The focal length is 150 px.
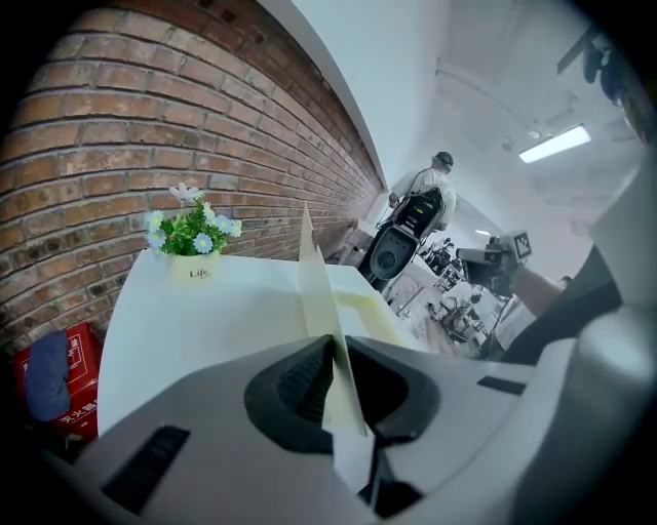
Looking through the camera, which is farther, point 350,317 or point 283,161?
point 283,161

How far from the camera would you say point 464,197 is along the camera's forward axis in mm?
2279

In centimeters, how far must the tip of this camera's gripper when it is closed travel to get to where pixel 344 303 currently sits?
37.9

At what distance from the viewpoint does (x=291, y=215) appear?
3.005 ft

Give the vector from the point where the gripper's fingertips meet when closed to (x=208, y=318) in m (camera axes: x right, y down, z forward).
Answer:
(-0.246, 0.059, 0.140)

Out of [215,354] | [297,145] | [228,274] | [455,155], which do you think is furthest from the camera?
[455,155]

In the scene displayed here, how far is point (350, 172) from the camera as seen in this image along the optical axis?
1.235m

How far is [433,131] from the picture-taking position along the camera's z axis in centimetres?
207.6

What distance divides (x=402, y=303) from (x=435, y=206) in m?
1.841

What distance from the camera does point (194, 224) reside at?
238mm

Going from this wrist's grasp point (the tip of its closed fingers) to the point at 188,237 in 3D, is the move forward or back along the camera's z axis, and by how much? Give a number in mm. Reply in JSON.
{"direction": "forward", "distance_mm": 107}

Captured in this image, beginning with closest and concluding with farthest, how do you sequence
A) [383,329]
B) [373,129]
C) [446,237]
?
1. [383,329]
2. [373,129]
3. [446,237]

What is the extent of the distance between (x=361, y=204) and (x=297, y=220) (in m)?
1.486

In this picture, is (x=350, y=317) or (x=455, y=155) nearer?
(x=350, y=317)

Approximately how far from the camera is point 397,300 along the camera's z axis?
2.397 metres

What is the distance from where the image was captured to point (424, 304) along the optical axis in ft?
9.045

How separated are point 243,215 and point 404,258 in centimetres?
119.5

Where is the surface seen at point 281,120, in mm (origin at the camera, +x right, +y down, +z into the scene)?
(-181, -534, 449)

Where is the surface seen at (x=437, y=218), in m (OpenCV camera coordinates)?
(0.836, -0.332, 1.037)

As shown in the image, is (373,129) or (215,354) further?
(373,129)

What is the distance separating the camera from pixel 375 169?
5.622ft

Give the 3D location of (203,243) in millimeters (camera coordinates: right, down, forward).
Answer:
(-224, -32, 230)

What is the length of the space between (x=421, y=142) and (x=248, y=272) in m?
3.528

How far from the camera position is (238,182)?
48.7cm

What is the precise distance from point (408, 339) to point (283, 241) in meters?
0.906

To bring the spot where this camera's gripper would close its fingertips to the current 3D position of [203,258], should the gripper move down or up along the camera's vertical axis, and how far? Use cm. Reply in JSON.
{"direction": "up", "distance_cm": 5.9}

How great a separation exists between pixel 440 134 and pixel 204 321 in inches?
152.65
